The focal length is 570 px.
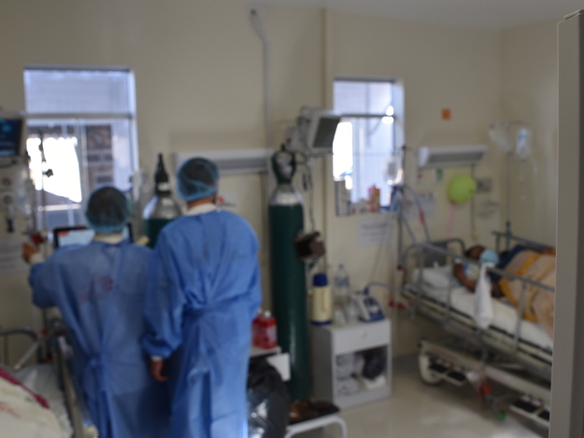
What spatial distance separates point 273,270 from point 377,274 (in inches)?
43.0

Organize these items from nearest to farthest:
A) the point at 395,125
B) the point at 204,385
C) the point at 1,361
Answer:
1. the point at 204,385
2. the point at 1,361
3. the point at 395,125

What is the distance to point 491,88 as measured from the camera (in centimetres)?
521

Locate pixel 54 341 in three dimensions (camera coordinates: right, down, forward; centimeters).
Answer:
(-139, 72, 350)

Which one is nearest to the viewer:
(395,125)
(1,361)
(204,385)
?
(204,385)

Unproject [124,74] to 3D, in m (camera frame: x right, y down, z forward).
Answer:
(-1.14, -0.99, 4.00)

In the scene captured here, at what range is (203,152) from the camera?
401cm

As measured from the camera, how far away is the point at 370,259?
483cm

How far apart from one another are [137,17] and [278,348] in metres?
2.38

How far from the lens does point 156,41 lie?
12.9 feet

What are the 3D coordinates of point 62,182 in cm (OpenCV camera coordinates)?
(-154, -25, 398)

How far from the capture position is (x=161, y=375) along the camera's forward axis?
126 inches

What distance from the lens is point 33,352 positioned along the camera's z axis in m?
3.42

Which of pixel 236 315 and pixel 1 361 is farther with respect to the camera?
pixel 1 361

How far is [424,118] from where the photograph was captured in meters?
4.93

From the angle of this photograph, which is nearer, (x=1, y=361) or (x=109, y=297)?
(x=109, y=297)

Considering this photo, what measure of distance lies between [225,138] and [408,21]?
6.25 feet

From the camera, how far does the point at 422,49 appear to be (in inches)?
191

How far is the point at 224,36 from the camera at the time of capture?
4.10m

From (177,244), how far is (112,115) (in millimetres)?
1441

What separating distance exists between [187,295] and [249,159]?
4.80ft

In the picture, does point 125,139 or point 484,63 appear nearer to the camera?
point 125,139

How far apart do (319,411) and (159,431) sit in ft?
3.42
